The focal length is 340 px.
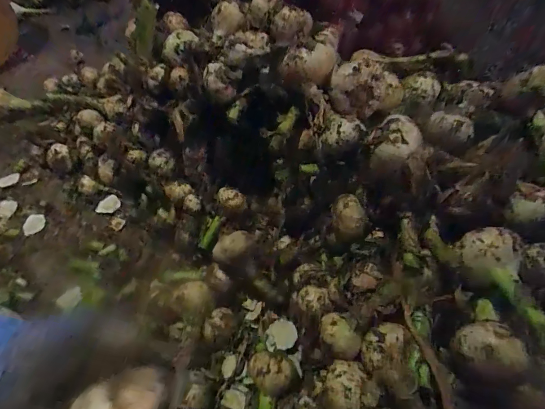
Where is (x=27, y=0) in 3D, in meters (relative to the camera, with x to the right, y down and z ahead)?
(-0.920, -0.765, 1.269)

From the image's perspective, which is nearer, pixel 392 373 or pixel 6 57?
pixel 392 373

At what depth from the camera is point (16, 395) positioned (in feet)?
0.737

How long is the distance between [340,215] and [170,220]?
319 millimetres

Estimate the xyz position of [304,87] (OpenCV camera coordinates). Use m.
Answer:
(0.035, -0.128, 0.369)

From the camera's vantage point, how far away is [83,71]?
0.863 m

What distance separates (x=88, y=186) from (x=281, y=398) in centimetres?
49.8

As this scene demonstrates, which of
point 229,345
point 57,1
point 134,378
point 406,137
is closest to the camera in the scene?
point 134,378

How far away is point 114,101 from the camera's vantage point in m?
0.645

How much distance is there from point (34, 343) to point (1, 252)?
43.1cm

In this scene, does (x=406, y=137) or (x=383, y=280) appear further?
(x=383, y=280)

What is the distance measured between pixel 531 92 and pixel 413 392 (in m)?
0.315

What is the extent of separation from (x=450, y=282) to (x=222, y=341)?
298 millimetres

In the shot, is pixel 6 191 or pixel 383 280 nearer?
pixel 383 280

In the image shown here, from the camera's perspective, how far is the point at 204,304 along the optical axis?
446 mm

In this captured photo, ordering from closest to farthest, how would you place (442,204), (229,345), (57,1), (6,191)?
(442,204) < (229,345) < (6,191) < (57,1)

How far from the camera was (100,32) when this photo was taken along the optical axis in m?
1.253

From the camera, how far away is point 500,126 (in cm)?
35.3

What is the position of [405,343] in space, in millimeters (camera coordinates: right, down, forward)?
(128, 134, 325)

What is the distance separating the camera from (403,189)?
34.7 cm

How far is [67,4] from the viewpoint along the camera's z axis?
1.276 metres

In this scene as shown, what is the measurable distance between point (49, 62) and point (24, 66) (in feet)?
0.263

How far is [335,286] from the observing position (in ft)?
1.274
